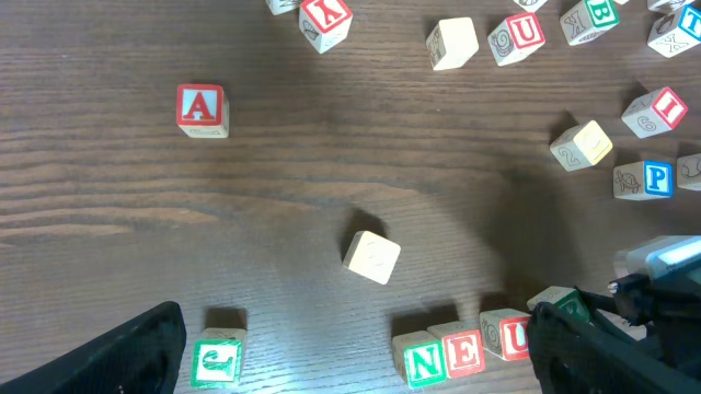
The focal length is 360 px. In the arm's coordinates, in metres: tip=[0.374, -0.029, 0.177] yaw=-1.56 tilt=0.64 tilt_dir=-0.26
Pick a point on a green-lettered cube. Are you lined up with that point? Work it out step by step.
Green-lettered cube: pixel (220, 346)
Where the gripper would land if lowered vertically: (304, 276)
Offset right in the picture: about -0.055 m
Offset up in the picture: about -0.042 m
Picture right, in the arm's axes = (cos(yaw), sin(yaw)) = (cos(-1.56), sin(-1.56)) = (0.011, -1.000)
Picture up, in the arm's axes = (-sin(yaw), cos(yaw)) = (1.000, 0.011)
Move = offset right * picture right + offset up * picture up = -0.055 * (0.011, -1.000) + (-0.042) * (1.000, 0.011) = (-0.043, 0.055) m
New position = tip + move = (0.374, -0.029) + (-0.043, 0.055) = (0.331, 0.026) m
Distance to move = sqrt((-0.043)^2 + 0.055^2) = 0.070 m
Lined up (within 0.02 m)? 0.070 >= 0.02, so no
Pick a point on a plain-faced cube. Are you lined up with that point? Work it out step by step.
Plain-faced cube: pixel (583, 146)
Where the gripper would land if lowered vertically: (304, 276)
Offset right in the picture: about 0.229 m
Offset up in the picture: about 0.109 m
Picture right, in the arm's axes = (cos(yaw), sin(yaw)) = (cos(-1.56), sin(-1.56)) = (0.011, -1.000)
Picture up, in the arm's axes = (-sin(yaw), cos(yaw)) = (1.000, 0.011)
Move = offset right * picture right + offset up * picture up = 0.229 * (0.011, -1.000) + 0.109 * (1.000, 0.011) = (0.112, -0.228) m
New position = tip + move = (0.374, -0.029) + (0.112, -0.228) = (0.486, -0.257) m
Distance to move = sqrt(0.112^2 + (-0.228)^2) = 0.254 m
Lined up (within 0.02 m)? 0.254 >= 0.02, so no
